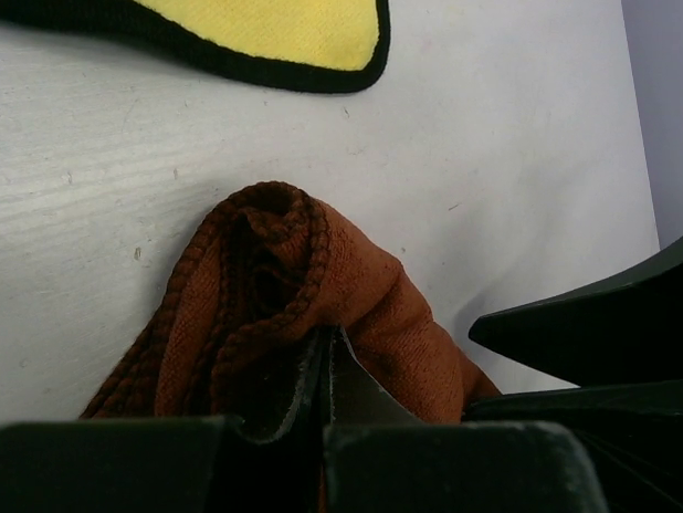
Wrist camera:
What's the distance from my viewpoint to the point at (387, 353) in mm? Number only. 144
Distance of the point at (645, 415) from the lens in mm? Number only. 126
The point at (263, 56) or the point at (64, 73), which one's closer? point at (64, 73)
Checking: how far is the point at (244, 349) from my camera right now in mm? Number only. 120
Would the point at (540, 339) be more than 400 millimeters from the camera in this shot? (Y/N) N
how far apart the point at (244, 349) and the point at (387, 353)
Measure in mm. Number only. 49
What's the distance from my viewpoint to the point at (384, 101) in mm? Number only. 198
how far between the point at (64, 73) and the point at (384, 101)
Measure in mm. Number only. 126
